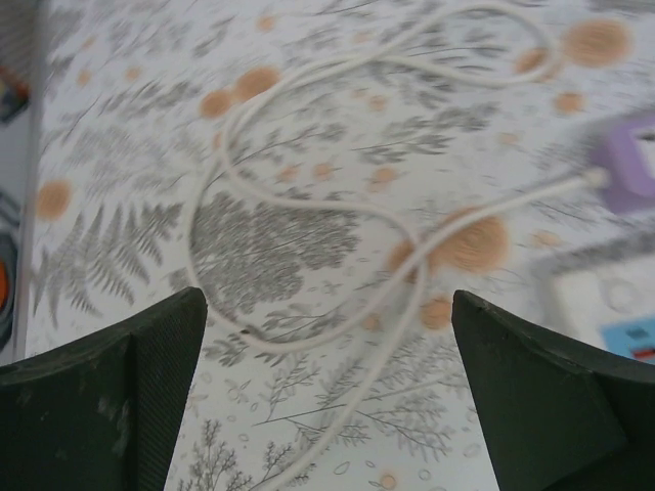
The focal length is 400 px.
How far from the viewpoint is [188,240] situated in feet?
1.06

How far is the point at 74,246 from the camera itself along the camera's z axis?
1.148ft

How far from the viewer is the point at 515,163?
0.909 feet

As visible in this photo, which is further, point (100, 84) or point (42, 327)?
point (100, 84)

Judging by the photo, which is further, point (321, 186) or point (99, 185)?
point (99, 185)

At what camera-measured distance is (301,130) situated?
32.5cm

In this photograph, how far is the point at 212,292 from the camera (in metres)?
0.31

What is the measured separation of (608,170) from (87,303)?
0.39 meters

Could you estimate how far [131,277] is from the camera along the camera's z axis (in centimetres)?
32.7

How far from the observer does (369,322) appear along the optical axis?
272 millimetres

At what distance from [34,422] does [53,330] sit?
1.066ft

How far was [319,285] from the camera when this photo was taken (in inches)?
11.30

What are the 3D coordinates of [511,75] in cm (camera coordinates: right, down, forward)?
(14.0, -12.7, 29.5)

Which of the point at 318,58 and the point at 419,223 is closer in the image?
the point at 419,223

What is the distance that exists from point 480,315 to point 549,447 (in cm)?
4.3

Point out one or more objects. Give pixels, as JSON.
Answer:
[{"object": "white cable", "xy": [308, 204]}]

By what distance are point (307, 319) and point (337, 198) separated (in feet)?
0.30

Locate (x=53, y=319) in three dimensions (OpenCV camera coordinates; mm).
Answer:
(-227, 62, 334)
